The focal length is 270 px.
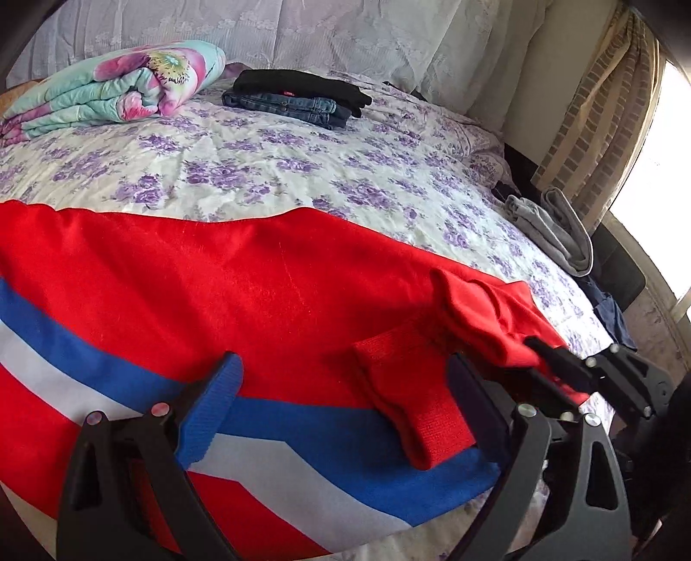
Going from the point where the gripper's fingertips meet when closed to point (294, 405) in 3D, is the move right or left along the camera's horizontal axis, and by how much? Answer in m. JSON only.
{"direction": "left", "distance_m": 0.021}

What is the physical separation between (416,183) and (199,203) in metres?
0.311

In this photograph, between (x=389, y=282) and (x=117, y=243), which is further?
(x=389, y=282)

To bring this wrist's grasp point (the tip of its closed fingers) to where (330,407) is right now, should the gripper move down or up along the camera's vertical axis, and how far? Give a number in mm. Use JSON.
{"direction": "down", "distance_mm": 20}

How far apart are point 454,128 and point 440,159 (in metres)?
0.214

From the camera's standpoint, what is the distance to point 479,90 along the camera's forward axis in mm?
682

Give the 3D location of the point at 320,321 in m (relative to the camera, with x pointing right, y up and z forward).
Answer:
(-0.012, -0.020, 0.140)

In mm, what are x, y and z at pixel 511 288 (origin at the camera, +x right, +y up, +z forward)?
(154, -4, 209)

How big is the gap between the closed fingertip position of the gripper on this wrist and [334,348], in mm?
5

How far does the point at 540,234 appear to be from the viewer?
1.485ft

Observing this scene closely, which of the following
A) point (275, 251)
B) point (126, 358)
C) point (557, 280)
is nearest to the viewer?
point (126, 358)

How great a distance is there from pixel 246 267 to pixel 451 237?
232 mm

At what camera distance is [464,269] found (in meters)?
0.208

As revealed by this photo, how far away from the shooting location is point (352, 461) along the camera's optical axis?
9.2cm

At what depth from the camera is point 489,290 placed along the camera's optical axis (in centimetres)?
16.5

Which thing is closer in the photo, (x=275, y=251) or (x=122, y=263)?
(x=122, y=263)

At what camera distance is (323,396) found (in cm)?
11.3

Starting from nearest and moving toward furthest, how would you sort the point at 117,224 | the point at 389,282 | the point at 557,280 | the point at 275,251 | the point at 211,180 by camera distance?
the point at 117,224 → the point at 275,251 → the point at 389,282 → the point at 211,180 → the point at 557,280

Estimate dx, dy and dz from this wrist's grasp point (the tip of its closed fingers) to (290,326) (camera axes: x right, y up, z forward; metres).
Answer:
(-0.026, 0.014, 0.001)

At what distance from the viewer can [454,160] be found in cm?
64.1

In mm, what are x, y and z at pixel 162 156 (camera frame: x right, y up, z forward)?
(-178, 126, 194)

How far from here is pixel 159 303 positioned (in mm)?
105

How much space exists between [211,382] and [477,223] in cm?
41.2

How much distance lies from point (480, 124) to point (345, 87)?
59.9cm

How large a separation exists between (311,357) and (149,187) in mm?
182

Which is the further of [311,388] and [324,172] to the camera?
[324,172]

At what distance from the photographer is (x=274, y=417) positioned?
9.8 centimetres
